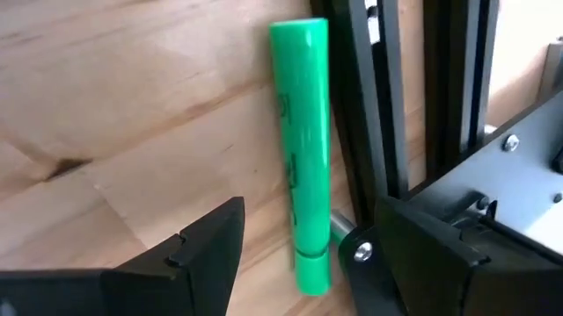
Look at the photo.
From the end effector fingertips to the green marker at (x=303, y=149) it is 1 inch.
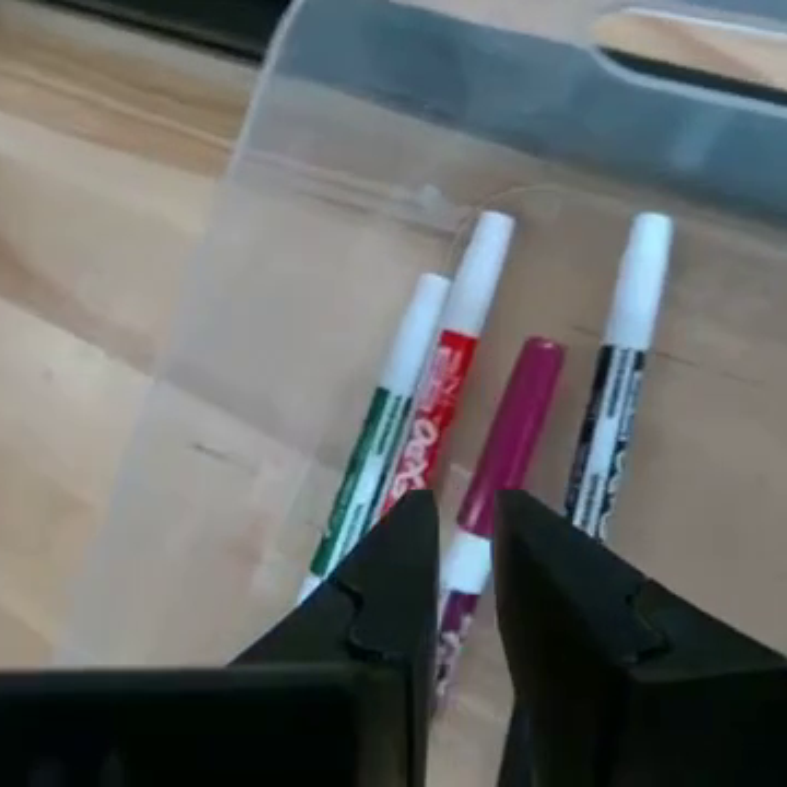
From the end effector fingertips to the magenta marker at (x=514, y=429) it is 2 inches.
